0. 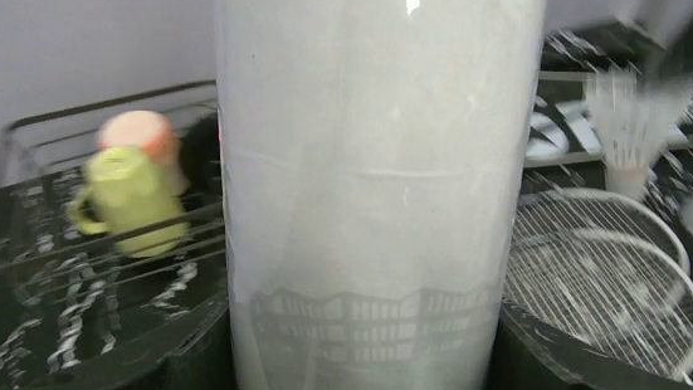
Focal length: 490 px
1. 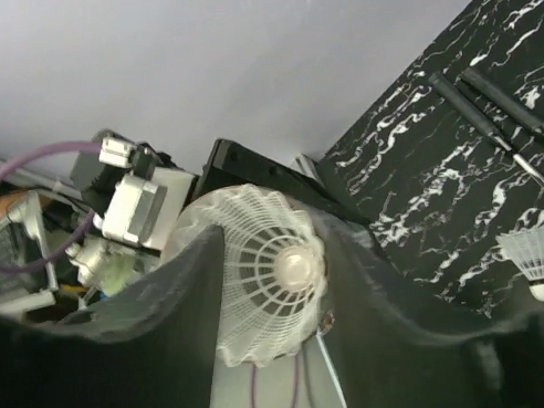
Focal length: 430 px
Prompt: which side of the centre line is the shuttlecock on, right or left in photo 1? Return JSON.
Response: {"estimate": "right"}

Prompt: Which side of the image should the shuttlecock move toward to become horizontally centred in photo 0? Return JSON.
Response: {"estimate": "left"}

